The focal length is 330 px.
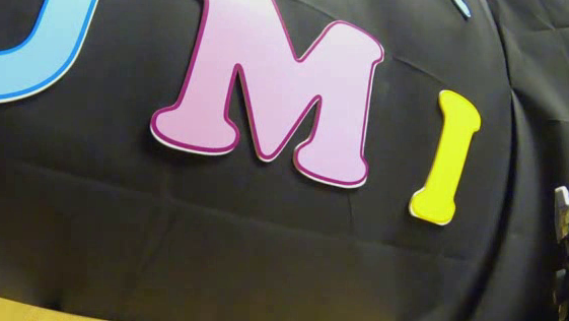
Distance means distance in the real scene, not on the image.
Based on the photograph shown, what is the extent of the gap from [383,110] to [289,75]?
19.6cm

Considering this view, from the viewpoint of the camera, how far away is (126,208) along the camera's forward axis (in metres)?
0.371

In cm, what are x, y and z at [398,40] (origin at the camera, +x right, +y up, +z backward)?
(24.1, 25.9, -57.2)

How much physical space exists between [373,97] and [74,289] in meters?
0.584

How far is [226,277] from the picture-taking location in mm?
453

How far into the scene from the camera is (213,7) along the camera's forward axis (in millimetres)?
389

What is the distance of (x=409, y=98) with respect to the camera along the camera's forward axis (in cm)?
58.2

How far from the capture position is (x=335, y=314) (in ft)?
1.894

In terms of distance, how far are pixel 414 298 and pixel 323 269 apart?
349 millimetres

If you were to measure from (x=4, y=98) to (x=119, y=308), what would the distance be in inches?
15.03

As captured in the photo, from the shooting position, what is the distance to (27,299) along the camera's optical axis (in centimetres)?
33.1

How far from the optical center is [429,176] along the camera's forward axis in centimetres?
63.0

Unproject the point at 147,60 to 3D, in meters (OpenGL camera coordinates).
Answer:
(-0.157, 0.144, -0.357)

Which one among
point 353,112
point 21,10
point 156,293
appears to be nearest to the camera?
point 21,10

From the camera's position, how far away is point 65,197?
0.333 metres

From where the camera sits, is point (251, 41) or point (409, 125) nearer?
point (251, 41)

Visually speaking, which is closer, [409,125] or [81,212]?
[81,212]

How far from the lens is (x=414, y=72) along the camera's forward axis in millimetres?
591

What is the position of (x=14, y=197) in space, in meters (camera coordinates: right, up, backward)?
(-0.334, -0.048, -0.302)

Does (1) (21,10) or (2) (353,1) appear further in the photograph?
(2) (353,1)

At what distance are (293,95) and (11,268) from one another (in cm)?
49.8

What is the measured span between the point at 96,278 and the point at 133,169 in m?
0.192

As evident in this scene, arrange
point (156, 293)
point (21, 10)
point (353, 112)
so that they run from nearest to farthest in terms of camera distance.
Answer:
point (21, 10) < point (156, 293) < point (353, 112)
